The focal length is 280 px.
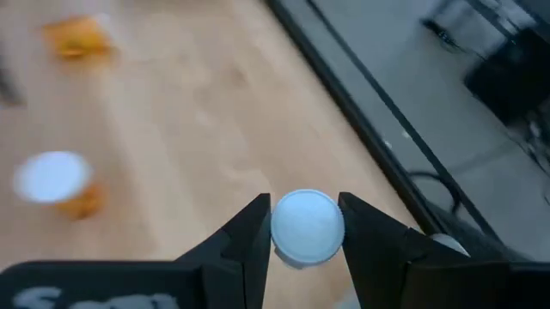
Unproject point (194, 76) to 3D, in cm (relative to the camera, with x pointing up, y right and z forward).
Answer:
(11.0, -11.4, 38.6)

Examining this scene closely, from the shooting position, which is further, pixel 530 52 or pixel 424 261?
pixel 530 52

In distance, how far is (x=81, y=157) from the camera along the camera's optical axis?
0.974 feet

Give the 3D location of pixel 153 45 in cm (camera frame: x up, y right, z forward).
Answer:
(15.6, -17.5, 39.2)

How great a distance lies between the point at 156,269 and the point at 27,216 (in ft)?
1.040

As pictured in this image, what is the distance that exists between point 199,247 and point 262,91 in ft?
1.178

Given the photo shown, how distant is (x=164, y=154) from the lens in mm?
322

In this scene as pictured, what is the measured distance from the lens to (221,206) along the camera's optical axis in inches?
12.29

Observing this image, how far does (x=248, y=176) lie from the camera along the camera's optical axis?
13.32 inches

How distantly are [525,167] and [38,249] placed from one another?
240.8 centimetres

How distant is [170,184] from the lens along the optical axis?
30.8cm

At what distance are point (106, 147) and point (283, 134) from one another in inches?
8.37

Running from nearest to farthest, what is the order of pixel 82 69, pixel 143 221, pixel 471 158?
pixel 143 221
pixel 82 69
pixel 471 158

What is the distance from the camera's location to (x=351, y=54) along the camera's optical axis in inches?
74.00

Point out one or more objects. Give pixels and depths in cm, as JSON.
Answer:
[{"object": "bottle", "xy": [308, 226], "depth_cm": 9.7}]

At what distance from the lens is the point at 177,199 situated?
303 millimetres

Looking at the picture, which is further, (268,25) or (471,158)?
(471,158)

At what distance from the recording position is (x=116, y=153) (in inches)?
12.16
